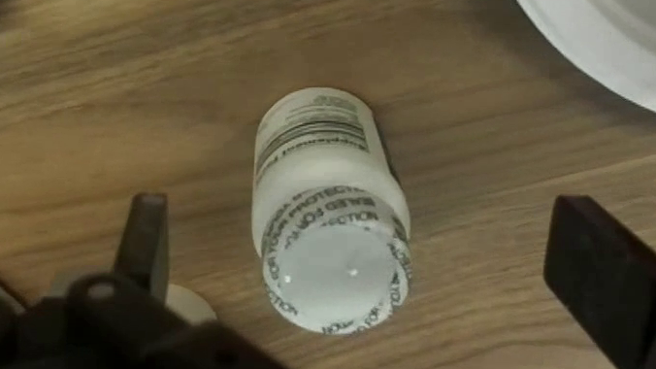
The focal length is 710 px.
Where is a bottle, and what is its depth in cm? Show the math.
Pixel: (328, 196)
Endpoints: (253, 213), (408, 208)
Size in the image = √((408 − 253)² + (213 − 208)²) = 155 px
True size ≈ 4.3 cm
Depth = focal length × true size ÷ size in the image = 710 × 4.3 ÷ 155 = 19.7 cm
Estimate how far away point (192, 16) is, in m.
0.246
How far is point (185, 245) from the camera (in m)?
0.282
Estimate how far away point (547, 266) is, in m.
0.160
